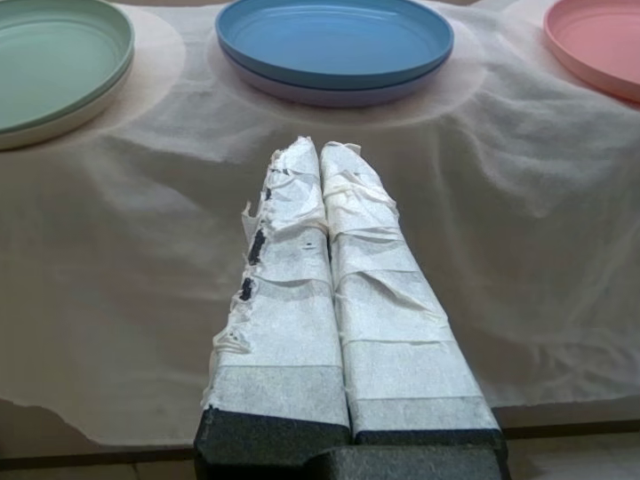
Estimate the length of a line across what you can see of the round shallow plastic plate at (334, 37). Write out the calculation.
Real size ≈ 19.4 cm
Edges: (219, 37), (452, 37)
Size in pixels = 452 − 219 = 233 px
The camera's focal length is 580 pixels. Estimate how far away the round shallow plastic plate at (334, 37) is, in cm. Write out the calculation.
Depth = focal length × real size ÷ size in pixels = 580 × 19.4 ÷ 233 = 48.3 cm
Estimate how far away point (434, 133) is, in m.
0.426
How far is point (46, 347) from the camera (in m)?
0.455
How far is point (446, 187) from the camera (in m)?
0.434
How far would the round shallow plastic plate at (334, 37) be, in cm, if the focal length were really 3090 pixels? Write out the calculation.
Depth = focal length × real size ÷ size in pixels = 3090 × 19.4 ÷ 233 = 257.3 cm
